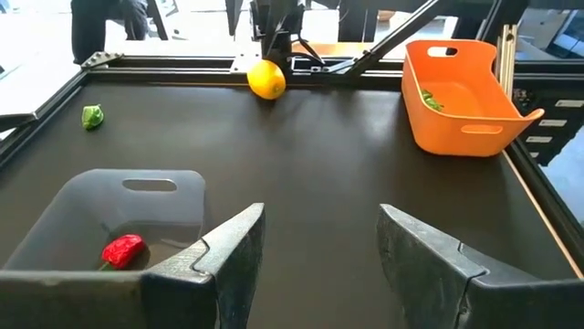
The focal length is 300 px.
**Suppose someone insists the lemon is not closer to the camera than the small red pepper near (124,248). Are they wrong or right?**
Right

**Compared with the lemon, which side edge of the frame is the small red pepper near (124,248) closer to, right or left?**
Left

**If the items were listed from top to bottom as they appear in the image, would the lemon come before the small red pepper near (124,248)?**
Yes

**A graduated filter darkens the photo progressively toward its top edge. Which of the lemon or the small red pepper near (124,248) gets darkened more?**
The lemon

**Suppose a robot must pull the small red pepper near (124,248), not push it, so it lines up with the image centre. Which side of the small red pepper near (124,248) should the gripper hold, right or left?**
Right

